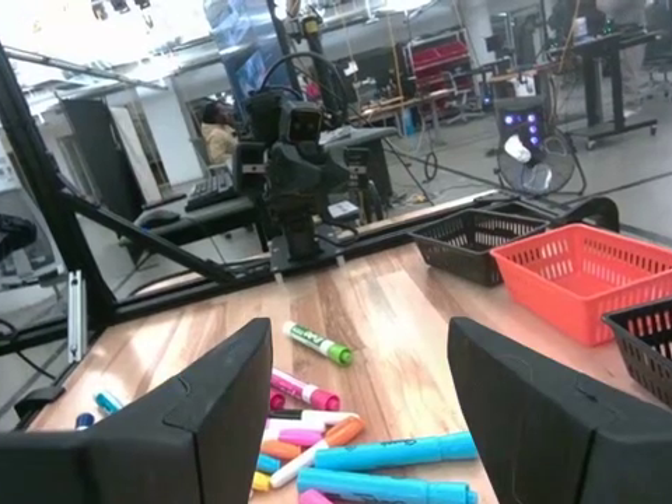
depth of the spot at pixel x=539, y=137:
357.3cm
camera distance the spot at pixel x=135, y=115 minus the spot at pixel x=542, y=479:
406.4cm
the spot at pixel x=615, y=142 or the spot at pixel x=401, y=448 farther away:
the spot at pixel x=615, y=142
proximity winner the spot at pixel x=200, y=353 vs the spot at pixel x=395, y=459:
the spot at pixel x=395, y=459
